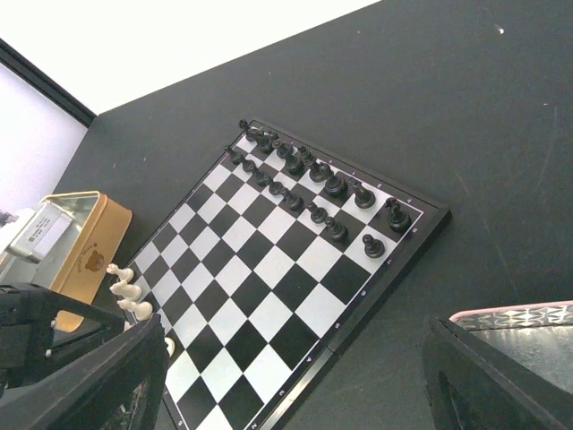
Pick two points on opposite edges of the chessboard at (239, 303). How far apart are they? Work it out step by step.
True size ≈ 27.4 cm
Edge pixels: (164, 400), (351, 163)
Size in the image = √((351 - 164)² + (400 - 163)²) = 302 px
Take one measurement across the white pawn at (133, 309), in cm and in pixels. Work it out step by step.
True size ≈ 3.0 cm
Edge pixels: (121, 308), (151, 312)
Size in the image = √((151 - 121)² + (312 - 308)²) = 30 px
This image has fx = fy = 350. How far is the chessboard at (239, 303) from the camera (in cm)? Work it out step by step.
Depth = focal length × true size / size in the image = 350 × 27.4 / 302 = 31.8 cm
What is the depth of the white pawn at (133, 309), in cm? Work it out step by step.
Depth = focal length × true size / size in the image = 350 × 3.0 / 30 = 35.0 cm
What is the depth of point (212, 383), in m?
0.290
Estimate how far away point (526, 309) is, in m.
0.190
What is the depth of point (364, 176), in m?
0.320
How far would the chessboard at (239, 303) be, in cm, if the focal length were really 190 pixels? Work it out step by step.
Depth = focal length × true size / size in the image = 190 × 27.4 / 302 = 17.2 cm
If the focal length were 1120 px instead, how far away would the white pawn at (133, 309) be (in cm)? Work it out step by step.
Depth = focal length × true size / size in the image = 1120 × 3.0 / 30 = 112.0 cm
